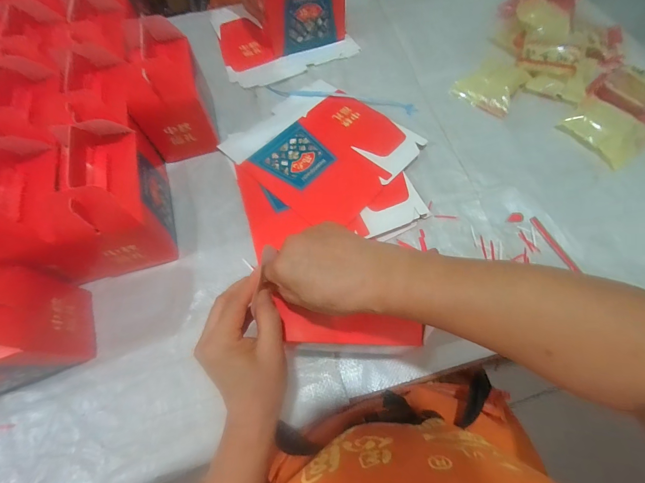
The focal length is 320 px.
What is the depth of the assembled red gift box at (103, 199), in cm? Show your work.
Opposite edges: (102, 120), (102, 278)
True size ≈ 22.9 cm
Apparent size = 278 - 120 = 158 px
Depth = focal length · true size / apparent size = 320 · 22.9 / 158 = 46.4 cm
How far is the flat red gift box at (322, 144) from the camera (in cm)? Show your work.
Opposite edges: (219, 148), (425, 140)
True size ≈ 37.2 cm
Apparent size = √((425 - 219)² + (148 - 140)²) = 206 px
Depth = focal length · true size / apparent size = 320 · 37.2 / 206 = 57.8 cm
